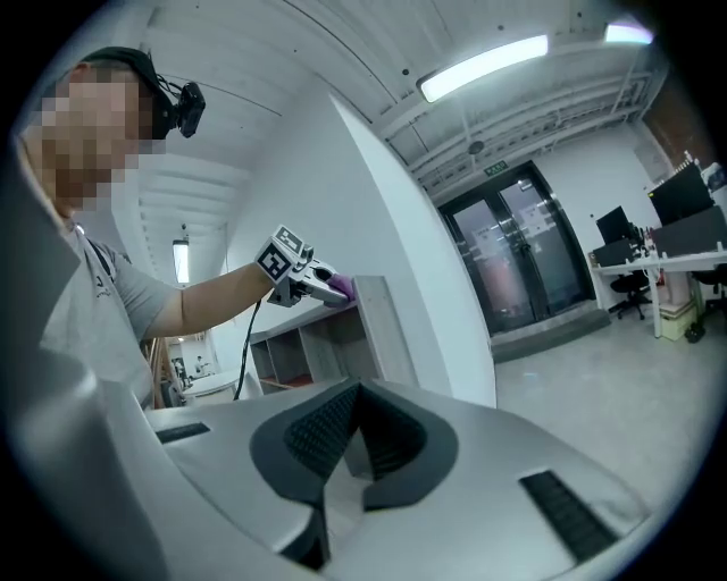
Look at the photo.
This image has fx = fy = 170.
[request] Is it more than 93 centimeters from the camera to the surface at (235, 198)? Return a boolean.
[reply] True
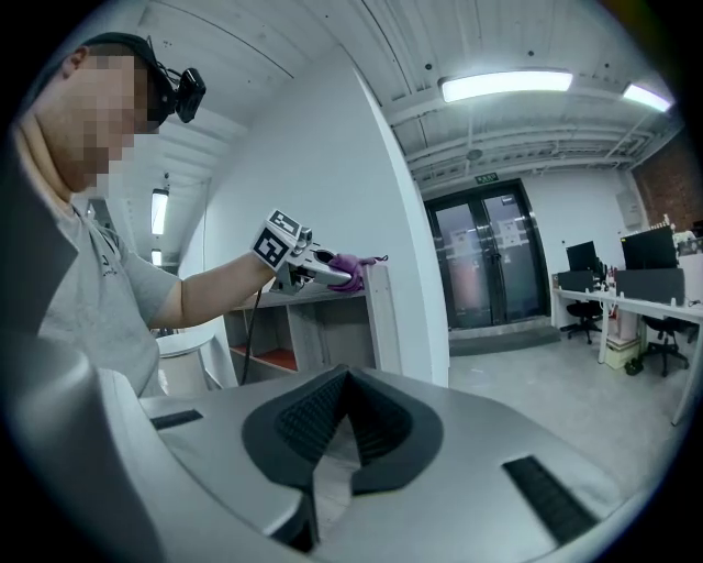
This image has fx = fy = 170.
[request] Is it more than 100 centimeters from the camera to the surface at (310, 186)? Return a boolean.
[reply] False
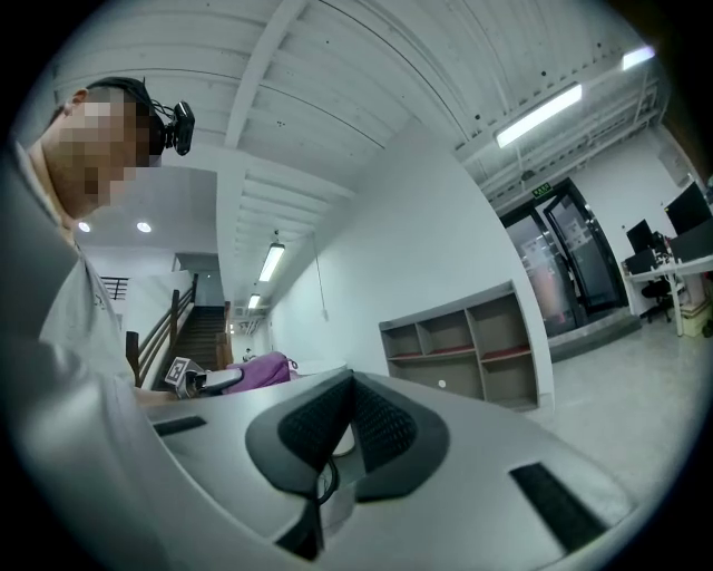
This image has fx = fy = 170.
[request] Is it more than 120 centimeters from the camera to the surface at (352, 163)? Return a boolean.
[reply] True
